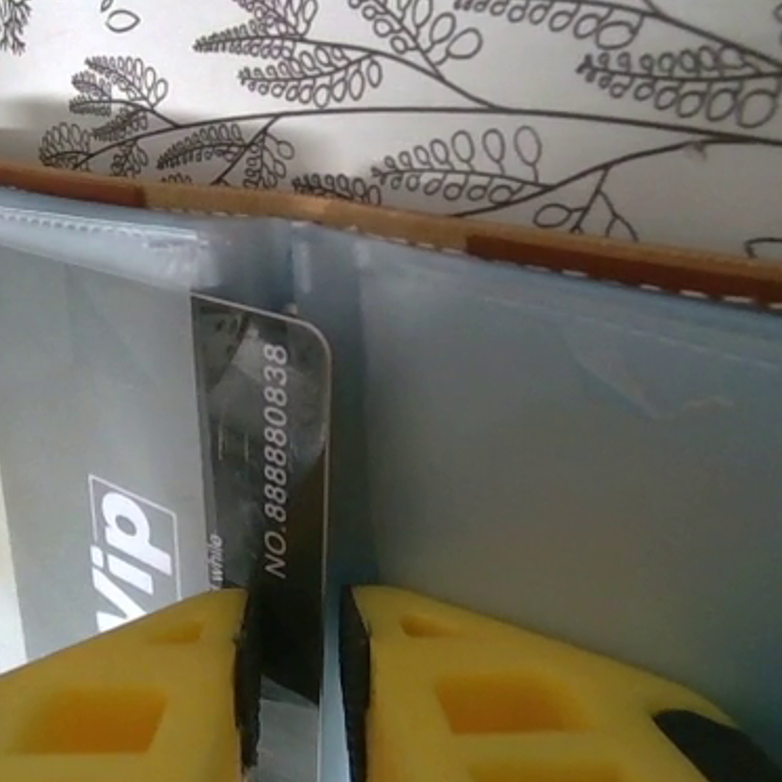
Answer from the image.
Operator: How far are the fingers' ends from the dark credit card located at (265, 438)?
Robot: 2.5 centimeters
